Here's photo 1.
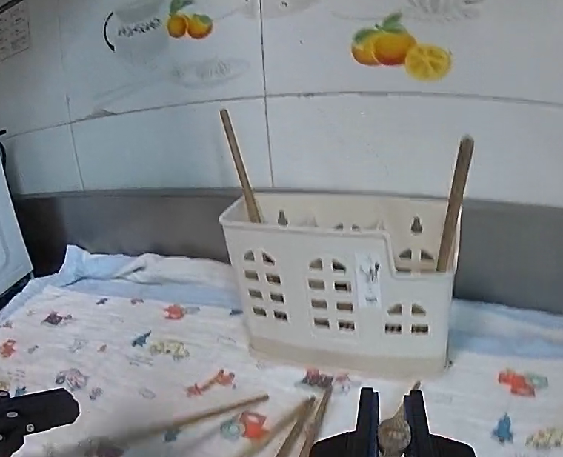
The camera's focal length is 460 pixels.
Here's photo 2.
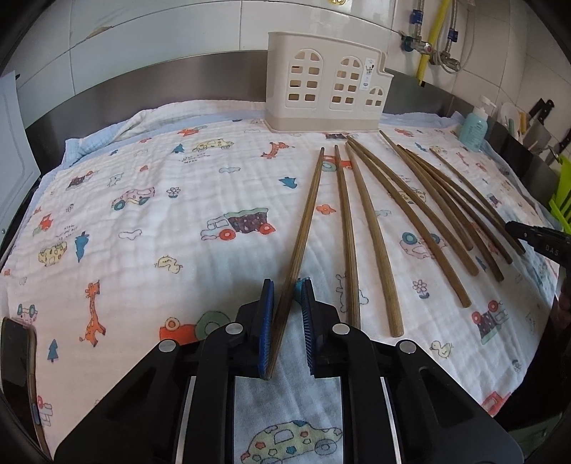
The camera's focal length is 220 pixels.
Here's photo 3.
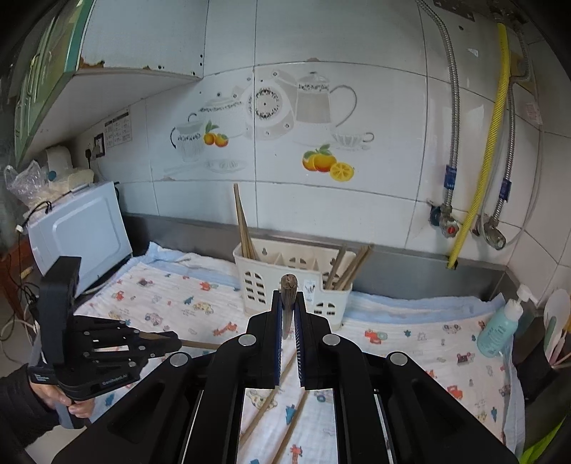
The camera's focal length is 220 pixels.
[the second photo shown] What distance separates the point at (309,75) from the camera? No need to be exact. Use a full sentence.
The distance between the lens and the point at (309,75) is 226 mm.
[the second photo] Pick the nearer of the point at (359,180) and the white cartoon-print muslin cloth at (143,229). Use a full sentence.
Out of the point at (359,180) and the white cartoon-print muslin cloth at (143,229), closest to the camera is the white cartoon-print muslin cloth at (143,229).
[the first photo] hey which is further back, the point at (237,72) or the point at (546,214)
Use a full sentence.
Between the point at (237,72) and the point at (546,214), the one lying at greater depth is the point at (237,72).
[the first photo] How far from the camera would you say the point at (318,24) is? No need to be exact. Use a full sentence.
Measured from the camera, the point at (318,24) is 442 mm away.
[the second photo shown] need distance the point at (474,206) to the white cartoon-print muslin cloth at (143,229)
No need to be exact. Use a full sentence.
As the crow flies, the point at (474,206) to the white cartoon-print muslin cloth at (143,229) is 377 mm.
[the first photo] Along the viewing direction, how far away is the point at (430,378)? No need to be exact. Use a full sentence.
The point at (430,378) appears at a camera distance of 369 mm.
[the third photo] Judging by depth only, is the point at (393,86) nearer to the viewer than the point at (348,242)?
Yep.
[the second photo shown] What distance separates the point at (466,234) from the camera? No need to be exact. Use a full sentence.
The point at (466,234) has a depth from the camera of 162 mm.
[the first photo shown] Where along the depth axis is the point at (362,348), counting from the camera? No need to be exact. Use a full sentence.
The distance from the camera to the point at (362,348) is 379 mm.
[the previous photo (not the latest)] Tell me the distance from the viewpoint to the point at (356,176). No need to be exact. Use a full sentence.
From the lens, the point at (356,176) is about 217 mm away.
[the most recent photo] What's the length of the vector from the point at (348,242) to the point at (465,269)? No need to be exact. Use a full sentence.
Taking depth into account, the point at (348,242) and the point at (465,269) are 291 mm apart.
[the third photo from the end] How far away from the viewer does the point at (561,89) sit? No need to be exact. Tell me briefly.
The point at (561,89) is at a depth of 366 mm.
